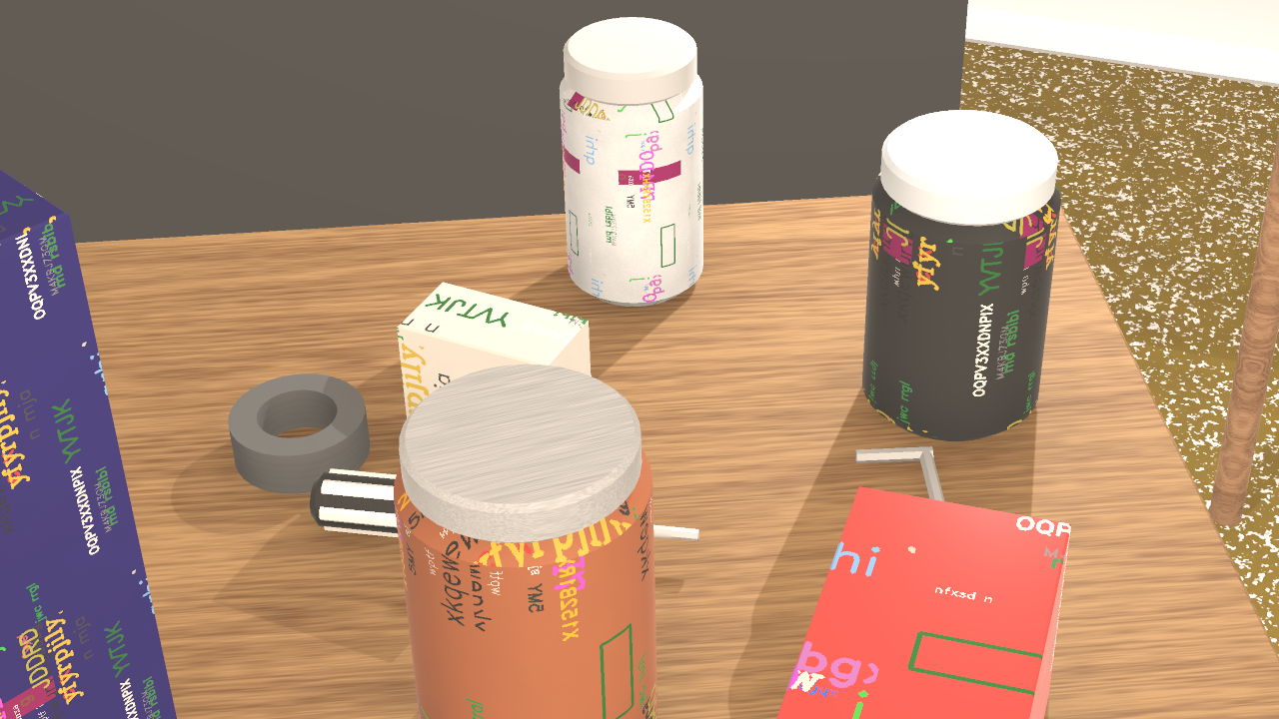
the camera and the jar @ x=528, y=548 more than 150 cm apart? Yes or no?
No
Guess how far the point at x=1011, y=31 is from the lens.
The point at x=1011, y=31 sits about 160.1 cm away.
Tell me the distance between the point at x=7, y=604 and the jar @ x=528, y=548.
That's roughly 15.2 cm.
I'm checking: the point at x=771, y=648 further than 32 cm from the camera? Yes or no?
Yes
depth of the point at x=597, y=644
Maybe 63.1 cm.
